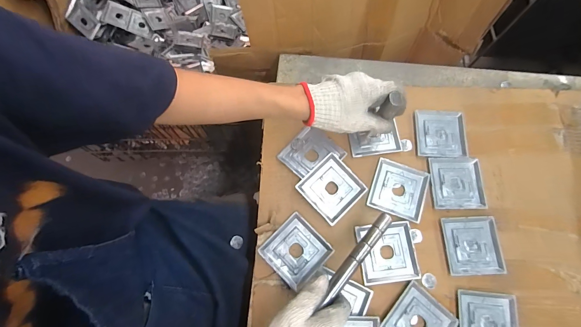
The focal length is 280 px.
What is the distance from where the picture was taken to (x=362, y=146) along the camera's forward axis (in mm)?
513

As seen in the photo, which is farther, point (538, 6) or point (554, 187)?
point (538, 6)

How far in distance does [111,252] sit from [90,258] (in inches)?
1.55

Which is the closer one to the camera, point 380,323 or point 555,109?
point 380,323

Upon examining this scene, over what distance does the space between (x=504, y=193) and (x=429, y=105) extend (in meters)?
0.201

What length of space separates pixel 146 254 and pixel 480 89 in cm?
64.9

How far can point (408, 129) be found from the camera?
523 millimetres

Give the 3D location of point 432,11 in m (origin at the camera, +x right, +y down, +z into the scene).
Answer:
(0.328, -0.351, 0.656)

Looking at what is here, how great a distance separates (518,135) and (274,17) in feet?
1.712

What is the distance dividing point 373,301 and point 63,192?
0.423 m

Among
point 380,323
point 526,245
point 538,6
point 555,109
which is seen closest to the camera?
point 380,323

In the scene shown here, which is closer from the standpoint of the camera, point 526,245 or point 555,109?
point 526,245

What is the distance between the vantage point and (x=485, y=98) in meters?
0.539

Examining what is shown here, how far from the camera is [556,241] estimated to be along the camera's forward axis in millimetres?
473

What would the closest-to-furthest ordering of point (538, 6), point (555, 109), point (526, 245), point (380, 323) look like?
point (380, 323)
point (526, 245)
point (555, 109)
point (538, 6)

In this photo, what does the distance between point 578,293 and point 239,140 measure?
3.081 ft

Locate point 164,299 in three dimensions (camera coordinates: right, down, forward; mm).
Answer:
(-181, 196, 410)

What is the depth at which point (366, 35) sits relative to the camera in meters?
0.668

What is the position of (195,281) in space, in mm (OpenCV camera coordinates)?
(-152, 189, 457)

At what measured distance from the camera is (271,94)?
1.305 feet

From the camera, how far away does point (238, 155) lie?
1.103 m

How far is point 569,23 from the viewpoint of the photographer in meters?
0.830

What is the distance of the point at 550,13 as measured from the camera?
86.0cm
